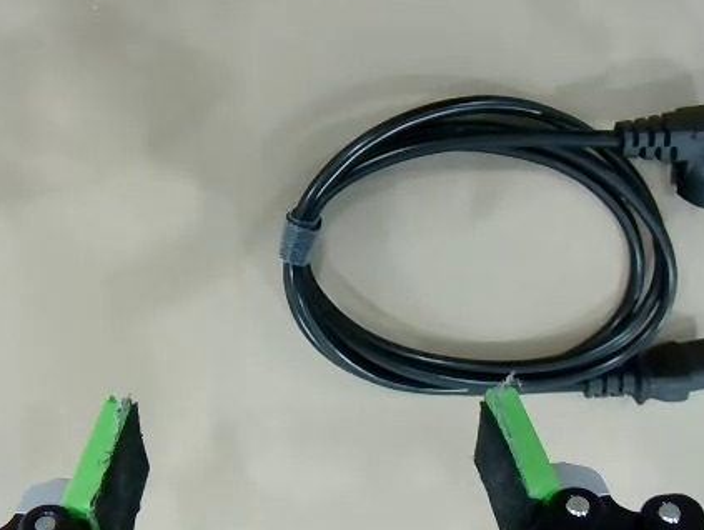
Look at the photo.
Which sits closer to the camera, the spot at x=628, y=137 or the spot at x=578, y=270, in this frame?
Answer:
spot at x=628, y=137
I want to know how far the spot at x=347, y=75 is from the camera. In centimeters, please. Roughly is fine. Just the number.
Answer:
19
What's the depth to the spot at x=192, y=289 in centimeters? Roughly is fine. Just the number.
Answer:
21
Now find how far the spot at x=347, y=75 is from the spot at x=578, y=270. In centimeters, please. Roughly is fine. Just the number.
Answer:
11
